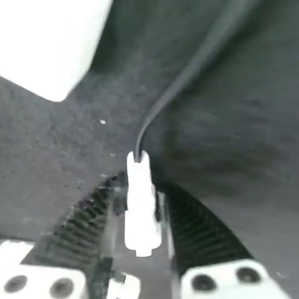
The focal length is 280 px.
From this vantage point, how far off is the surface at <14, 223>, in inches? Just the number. 7.7
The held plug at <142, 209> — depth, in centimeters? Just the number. 11.6
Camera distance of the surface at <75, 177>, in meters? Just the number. 0.143
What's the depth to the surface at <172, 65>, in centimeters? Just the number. 8.6
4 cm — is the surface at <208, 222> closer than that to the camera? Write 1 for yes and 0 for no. 0
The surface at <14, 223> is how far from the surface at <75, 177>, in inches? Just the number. 3.3
